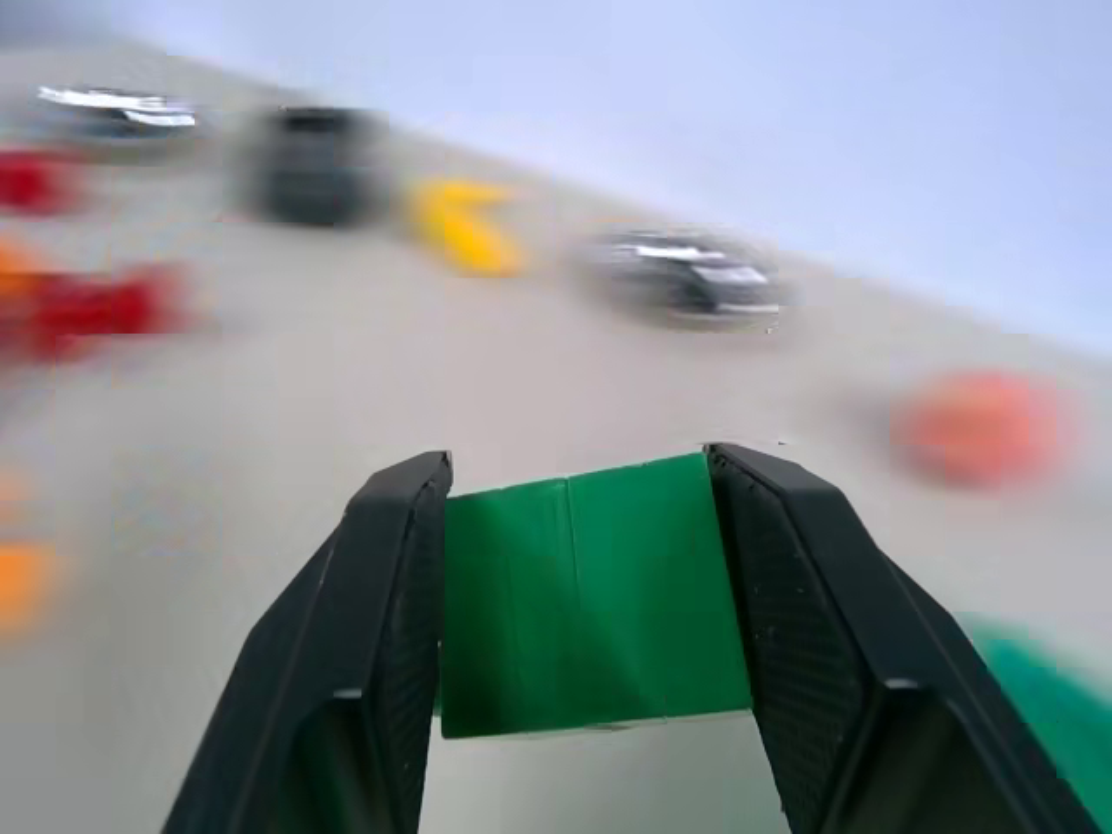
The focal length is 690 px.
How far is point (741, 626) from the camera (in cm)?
8.3
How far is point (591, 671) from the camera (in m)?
0.08
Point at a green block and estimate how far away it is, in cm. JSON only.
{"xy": [591, 602], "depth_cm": 8.6}
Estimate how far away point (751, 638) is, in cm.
8.1
